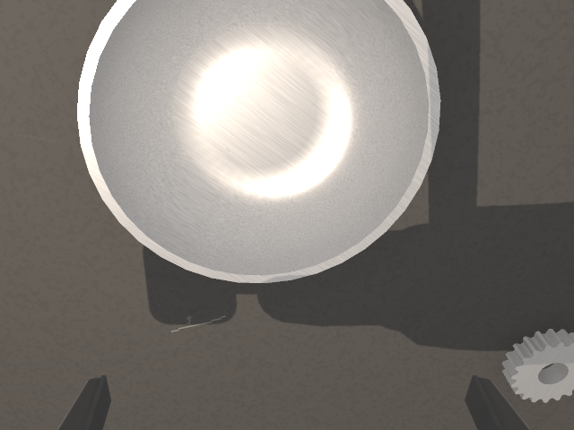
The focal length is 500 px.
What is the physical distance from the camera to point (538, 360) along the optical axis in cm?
20.6

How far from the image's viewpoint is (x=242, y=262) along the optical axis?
0.157 metres

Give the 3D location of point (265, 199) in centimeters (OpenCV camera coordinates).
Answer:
(-0.7, -0.5, 16.4)

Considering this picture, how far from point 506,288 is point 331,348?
0.233 ft

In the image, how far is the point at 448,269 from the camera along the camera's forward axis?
19.1cm

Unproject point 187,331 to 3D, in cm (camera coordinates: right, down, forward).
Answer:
(-3.9, 4.6, 19.6)

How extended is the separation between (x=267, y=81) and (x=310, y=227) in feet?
0.155

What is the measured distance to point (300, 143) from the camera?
0.158 m

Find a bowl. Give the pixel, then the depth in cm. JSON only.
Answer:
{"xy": [258, 128], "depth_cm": 15.4}

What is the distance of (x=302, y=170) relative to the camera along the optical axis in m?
0.162

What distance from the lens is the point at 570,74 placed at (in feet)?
0.522

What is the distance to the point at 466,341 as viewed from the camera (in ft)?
0.687

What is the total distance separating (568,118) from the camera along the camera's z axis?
0.166 meters

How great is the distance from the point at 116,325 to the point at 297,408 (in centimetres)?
8.8

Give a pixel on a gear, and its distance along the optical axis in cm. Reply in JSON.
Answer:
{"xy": [553, 375], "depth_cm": 21.6}

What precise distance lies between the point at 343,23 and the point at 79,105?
7.3 centimetres
